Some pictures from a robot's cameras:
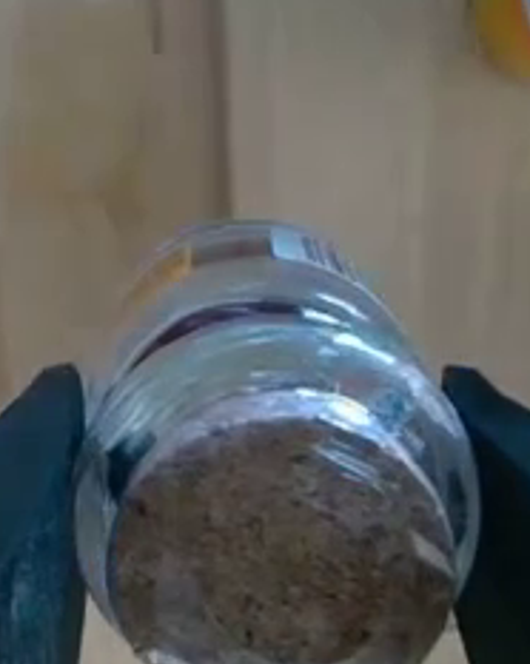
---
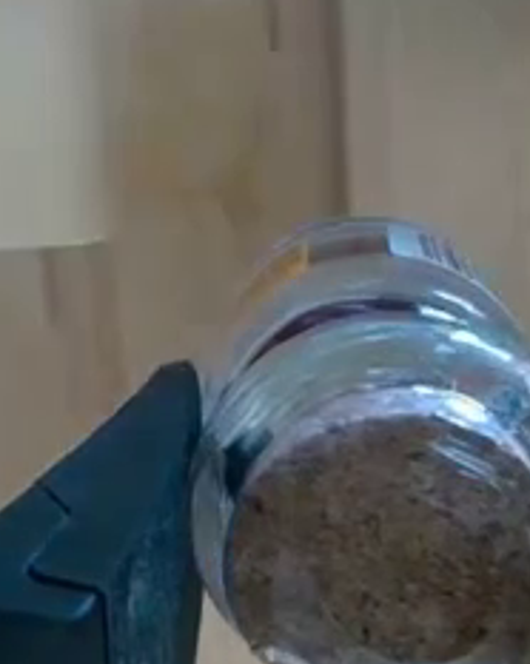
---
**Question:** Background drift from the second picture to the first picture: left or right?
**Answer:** left

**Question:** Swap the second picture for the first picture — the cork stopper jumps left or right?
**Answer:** left

